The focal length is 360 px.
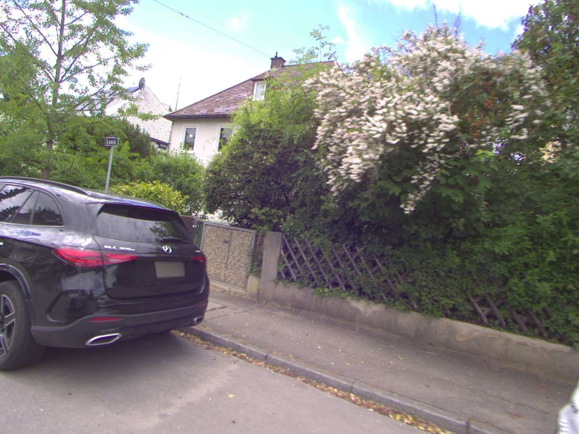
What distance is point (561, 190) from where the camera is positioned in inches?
192

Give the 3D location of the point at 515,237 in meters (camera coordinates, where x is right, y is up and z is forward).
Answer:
(2.77, -0.24, 4.45)

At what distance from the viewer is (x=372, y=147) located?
3.64m

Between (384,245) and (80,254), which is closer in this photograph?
(80,254)

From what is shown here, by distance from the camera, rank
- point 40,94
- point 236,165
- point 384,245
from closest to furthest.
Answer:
1. point 384,245
2. point 236,165
3. point 40,94

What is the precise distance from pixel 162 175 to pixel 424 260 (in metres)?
7.72

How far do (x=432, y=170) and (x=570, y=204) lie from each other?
2014mm

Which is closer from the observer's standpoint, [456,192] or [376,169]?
[376,169]

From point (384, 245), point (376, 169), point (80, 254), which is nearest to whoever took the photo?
point (80, 254)

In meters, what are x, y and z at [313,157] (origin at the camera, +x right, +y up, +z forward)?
(0.40, 0.98, 6.21)

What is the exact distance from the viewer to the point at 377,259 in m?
5.41

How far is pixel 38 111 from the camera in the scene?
9.72m

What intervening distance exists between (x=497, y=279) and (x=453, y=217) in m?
0.92

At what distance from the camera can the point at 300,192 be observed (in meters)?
7.36

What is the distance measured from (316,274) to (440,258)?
1.91 m

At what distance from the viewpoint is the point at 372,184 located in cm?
512

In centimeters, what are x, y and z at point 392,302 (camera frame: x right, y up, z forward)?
(151, -122, 529)

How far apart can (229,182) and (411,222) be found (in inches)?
133

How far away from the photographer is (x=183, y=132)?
21217 mm

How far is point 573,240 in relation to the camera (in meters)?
4.21

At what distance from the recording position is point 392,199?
5.13 m

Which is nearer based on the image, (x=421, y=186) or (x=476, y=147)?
(x=476, y=147)

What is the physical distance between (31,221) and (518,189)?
210 inches
